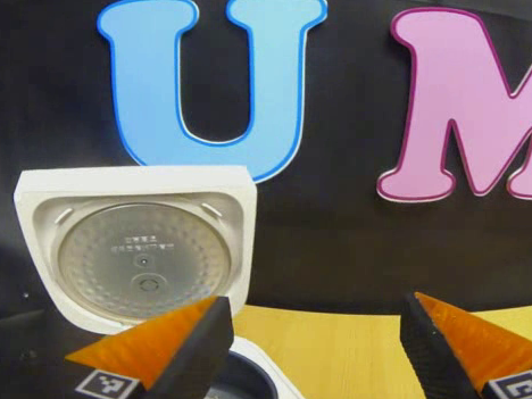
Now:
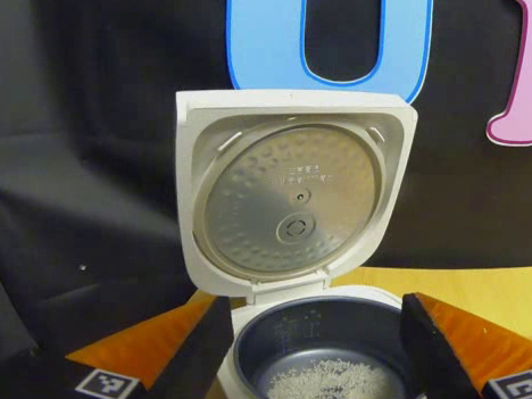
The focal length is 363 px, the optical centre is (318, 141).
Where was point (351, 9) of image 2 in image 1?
[226, 66]
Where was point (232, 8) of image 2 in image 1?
[116, 70]
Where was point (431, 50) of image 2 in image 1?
[306, 107]
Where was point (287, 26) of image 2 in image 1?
[164, 87]
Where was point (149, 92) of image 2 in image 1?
[62, 145]
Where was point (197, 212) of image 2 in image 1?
[52, 269]
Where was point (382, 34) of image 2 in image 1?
[253, 93]
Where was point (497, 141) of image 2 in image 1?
[391, 198]
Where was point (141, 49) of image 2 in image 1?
[51, 106]
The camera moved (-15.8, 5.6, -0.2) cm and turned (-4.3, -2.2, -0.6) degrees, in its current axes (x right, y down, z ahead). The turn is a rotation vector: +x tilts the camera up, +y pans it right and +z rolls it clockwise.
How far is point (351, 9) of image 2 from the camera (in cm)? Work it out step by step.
Same point in image 1: (226, 66)
Lens distortion: too large to triangulate
Estimated depth ≈ 47.5 cm
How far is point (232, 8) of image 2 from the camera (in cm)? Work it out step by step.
Same point in image 1: (116, 70)
Lens distortion: too large to triangulate
Estimated depth ≈ 48.2 cm
